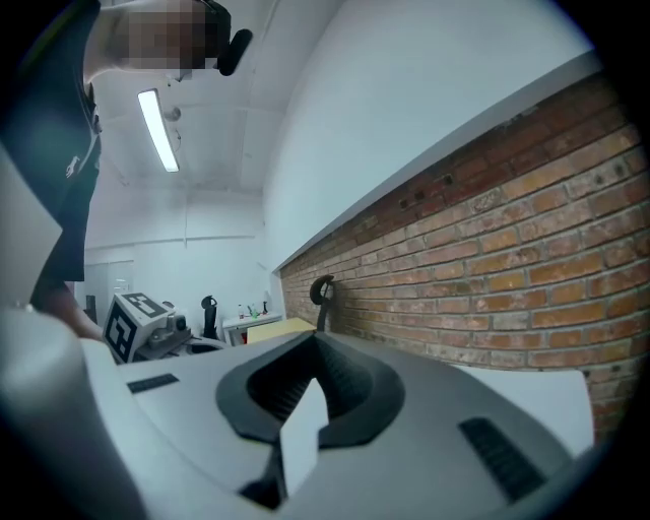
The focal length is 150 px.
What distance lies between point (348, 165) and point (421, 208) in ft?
1.194

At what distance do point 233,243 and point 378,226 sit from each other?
2.269 metres

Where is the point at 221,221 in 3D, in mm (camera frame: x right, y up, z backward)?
(-1626, 596, -2219)

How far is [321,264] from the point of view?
1192 millimetres

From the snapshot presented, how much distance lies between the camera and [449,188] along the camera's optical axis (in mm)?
392

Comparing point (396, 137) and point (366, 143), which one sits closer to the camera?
point (396, 137)

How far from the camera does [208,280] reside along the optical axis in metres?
1.919

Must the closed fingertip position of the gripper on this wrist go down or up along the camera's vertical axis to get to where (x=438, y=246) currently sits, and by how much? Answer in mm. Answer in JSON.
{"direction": "up", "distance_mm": 95}

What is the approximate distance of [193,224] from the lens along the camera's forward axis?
1990 millimetres

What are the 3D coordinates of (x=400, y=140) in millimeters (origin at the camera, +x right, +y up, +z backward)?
(253, 378, -390)

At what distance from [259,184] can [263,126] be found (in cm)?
116.8

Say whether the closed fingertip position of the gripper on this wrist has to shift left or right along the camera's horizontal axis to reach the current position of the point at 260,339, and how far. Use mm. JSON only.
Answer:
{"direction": "left", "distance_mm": 479}

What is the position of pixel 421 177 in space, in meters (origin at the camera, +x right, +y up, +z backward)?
(0.370, 0.300, -0.470)

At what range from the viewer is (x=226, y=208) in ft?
7.589

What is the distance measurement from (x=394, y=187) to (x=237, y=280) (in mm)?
2294

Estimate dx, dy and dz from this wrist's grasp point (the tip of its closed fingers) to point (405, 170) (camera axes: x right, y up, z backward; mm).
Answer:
(278, 338, -313)

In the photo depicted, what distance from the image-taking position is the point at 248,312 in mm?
2043

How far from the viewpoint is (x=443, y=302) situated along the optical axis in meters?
0.437

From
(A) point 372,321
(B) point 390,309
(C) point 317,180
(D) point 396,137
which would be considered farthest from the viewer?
(C) point 317,180

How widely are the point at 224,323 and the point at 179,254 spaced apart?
1270mm

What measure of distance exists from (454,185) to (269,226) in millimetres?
2144

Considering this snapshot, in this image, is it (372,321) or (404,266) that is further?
(372,321)

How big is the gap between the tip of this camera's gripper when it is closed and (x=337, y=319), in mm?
996

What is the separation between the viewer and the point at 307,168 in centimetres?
98.4

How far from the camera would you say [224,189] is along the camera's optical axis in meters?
2.371

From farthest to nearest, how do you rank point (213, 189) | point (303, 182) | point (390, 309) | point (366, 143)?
point (213, 189), point (303, 182), point (390, 309), point (366, 143)
